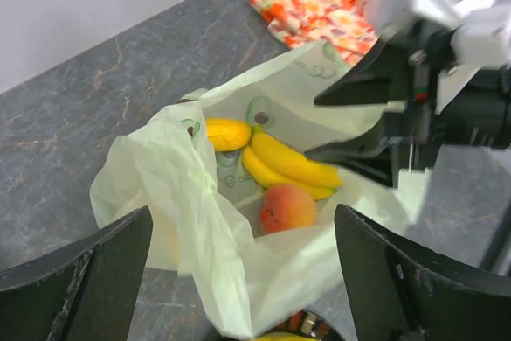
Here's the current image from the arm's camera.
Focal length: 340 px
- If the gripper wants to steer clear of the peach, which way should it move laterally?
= left
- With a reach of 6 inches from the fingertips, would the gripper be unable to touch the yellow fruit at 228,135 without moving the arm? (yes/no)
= yes
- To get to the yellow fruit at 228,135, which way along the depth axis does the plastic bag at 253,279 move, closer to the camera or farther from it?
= farther
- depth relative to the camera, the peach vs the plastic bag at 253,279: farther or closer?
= farther
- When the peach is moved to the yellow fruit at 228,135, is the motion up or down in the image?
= up
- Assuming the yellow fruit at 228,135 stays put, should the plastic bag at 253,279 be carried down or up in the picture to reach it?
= up
